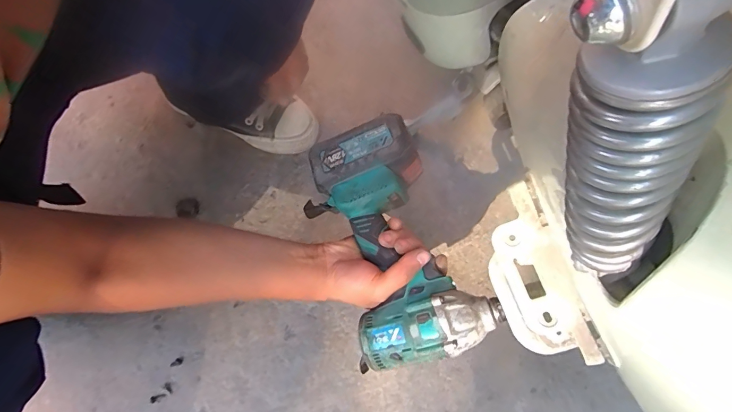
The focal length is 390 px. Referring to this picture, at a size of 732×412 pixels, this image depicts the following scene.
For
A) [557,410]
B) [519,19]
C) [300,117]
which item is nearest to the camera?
[519,19]

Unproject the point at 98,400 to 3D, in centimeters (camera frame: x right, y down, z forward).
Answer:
(-34.3, 24.9, 50.4)

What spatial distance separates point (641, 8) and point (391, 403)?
49.2 cm

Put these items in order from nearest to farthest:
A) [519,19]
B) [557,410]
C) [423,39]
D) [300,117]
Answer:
[519,19]
[423,39]
[557,410]
[300,117]

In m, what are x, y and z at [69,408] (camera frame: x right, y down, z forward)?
(-0.377, 0.258, 0.501)

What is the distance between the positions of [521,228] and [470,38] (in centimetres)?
18.4

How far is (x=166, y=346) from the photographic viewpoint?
520mm

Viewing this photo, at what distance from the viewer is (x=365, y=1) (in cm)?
70.7

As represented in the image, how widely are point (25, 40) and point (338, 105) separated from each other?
41.7 cm

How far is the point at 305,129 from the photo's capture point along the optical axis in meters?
0.582

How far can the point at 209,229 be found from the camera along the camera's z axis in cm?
38.6

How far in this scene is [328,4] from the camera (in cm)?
69.1

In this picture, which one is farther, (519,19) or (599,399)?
(599,399)

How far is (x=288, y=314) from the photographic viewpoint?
1.759ft

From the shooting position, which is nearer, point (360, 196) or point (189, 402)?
point (360, 196)

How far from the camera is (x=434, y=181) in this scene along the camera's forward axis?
0.583 m

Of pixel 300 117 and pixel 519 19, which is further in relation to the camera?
pixel 300 117

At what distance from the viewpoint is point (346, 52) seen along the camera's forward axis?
0.668 meters

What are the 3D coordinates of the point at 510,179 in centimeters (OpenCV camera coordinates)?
(21.2, -3.9, 57.9)

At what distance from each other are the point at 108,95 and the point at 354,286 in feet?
1.783

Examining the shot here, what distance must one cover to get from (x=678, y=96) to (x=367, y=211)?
32.8 cm

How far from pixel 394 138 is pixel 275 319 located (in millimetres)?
299

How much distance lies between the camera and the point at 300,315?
534 mm
